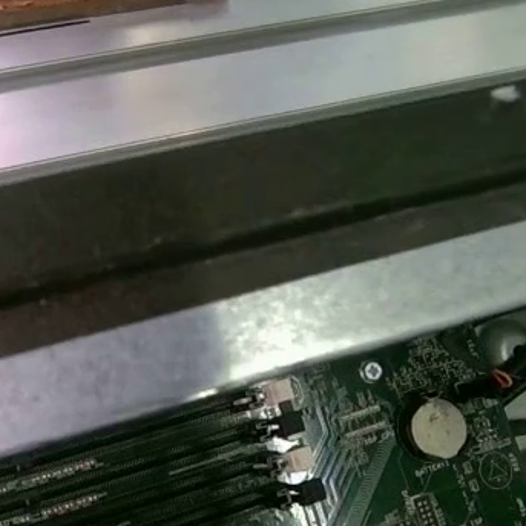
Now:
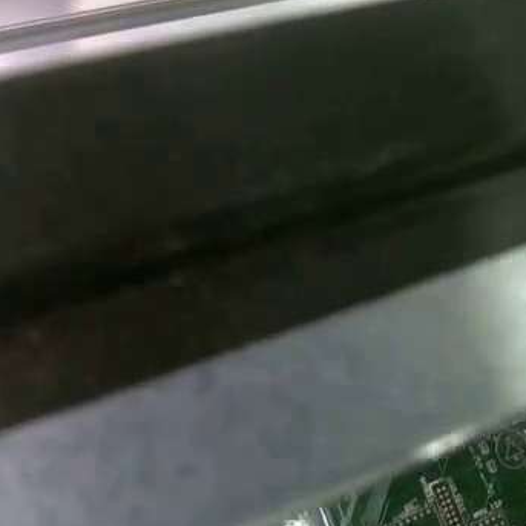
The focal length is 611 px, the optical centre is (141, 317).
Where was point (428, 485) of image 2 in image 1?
[410, 498]
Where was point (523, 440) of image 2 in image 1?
[507, 463]
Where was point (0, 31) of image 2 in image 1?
[42, 66]
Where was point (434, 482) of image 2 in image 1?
[416, 496]
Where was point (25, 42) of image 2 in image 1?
[63, 76]
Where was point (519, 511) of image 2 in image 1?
out of view
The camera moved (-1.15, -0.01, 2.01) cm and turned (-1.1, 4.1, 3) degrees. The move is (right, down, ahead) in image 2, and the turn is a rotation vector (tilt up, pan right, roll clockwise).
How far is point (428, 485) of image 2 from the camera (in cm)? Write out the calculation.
Match in image 1: (410, 498)
Lens distortion: small
Corrected for the turn = (410, 498) rotated by (1.1, -4.1, -3) degrees = (366, 468)
Disparity in x = 366 - 428 = -62 px
Pixels from centre = 366 - 141 = 225 px
Depth = (focal length * move right - pixels from centre * move ahead) / disparity = (611 * (-1.15) - 225 * 2.01) / (-62) = (-702.65 - 452.25) / (-62) = -1154.9 / (-62) = 18.6 cm
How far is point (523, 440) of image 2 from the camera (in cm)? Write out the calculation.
Match in image 1: (507, 463)
Lens distortion: too large to triangulate
Depth by eye: about 19.5 cm
